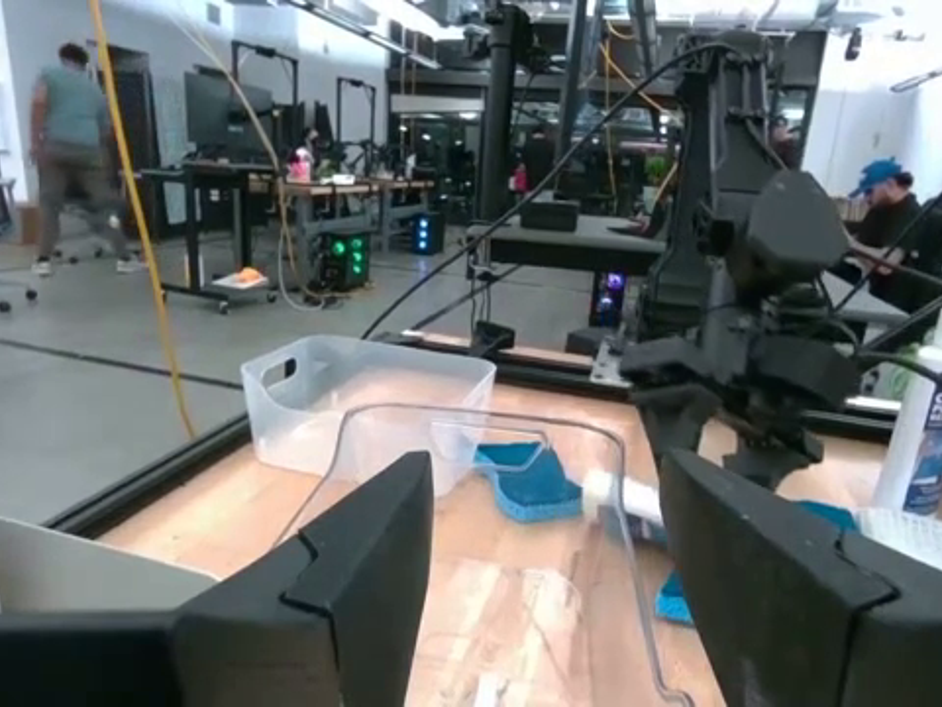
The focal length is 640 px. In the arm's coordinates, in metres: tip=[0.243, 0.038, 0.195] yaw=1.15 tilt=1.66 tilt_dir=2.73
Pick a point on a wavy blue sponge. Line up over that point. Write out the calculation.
Wavy blue sponge: pixel (538, 493)
Where the gripper would land: below the image
Offset right in the image ~ 0.047 m
Offset up in the image ~ 0.361 m
Image right, in the arm's axes = (cos(yaw), sin(yaw)) = (cos(1.15), sin(1.15)) = (0.408, 0.913)
Image up, in the arm's axes = (-sin(yaw), cos(yaw)) = (-0.913, 0.408)
Move = offset right * image right + offset up * image up = 0.047 * (0.408, 0.913) + 0.361 * (-0.913, 0.408) = (-0.310, 0.190) m
New position = tip + move = (0.243, 0.038) + (-0.310, 0.190) = (-0.067, 0.228) m
Length of the move = sqrt((-0.310)**2 + 0.190**2) = 0.364 m
Lined up to begin with (within 0.02 m)? 0.364 >= 0.02, so no
